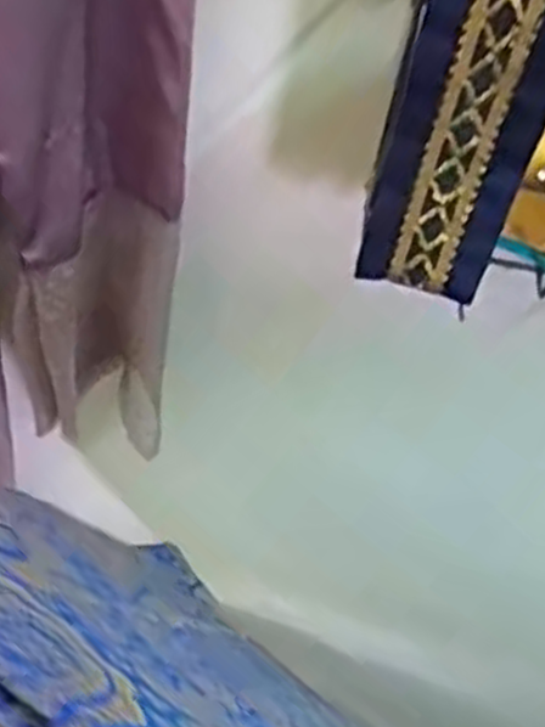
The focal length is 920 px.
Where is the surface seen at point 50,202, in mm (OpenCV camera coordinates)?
(-118, -83, 503)

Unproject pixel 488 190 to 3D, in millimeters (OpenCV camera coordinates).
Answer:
(80, -62, 391)

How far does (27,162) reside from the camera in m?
0.48

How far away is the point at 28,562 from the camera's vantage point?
0.29 m

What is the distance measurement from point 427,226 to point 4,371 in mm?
328

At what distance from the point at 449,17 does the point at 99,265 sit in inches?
12.40

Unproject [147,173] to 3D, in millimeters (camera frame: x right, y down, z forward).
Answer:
(-69, -100, 528)

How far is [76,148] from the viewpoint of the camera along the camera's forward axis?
1.600 ft

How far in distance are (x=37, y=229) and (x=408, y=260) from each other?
0.21 m

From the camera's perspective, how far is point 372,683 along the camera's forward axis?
2.830 feet

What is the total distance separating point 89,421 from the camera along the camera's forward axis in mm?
691

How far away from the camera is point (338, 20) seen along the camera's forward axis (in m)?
0.49

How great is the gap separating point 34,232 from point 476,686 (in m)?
0.60

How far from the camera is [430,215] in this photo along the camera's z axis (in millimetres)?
397

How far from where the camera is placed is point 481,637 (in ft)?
2.66

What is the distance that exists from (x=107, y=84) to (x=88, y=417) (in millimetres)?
260

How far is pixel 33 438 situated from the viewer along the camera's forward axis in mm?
650

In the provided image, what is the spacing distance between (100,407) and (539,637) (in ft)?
1.43
